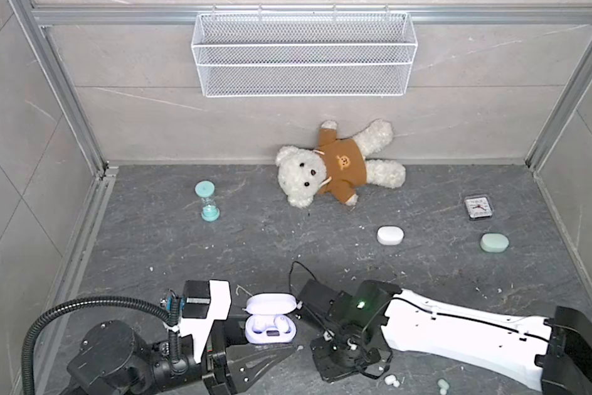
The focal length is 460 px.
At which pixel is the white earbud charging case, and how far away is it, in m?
(387, 235), 1.064 m
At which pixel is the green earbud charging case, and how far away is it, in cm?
(491, 242), 105.6 cm
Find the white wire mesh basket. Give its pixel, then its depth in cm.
(360, 56), 90.9 cm
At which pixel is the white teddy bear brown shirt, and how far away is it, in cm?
(338, 166), 112.6 cm
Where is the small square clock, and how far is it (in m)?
(478, 206), 1.111 m
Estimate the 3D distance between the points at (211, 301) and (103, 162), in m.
0.924
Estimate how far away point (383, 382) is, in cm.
86.2
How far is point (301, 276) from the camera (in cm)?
100.9
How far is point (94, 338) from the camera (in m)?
0.463
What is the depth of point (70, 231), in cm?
115.2
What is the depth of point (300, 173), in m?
1.091
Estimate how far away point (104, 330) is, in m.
0.467
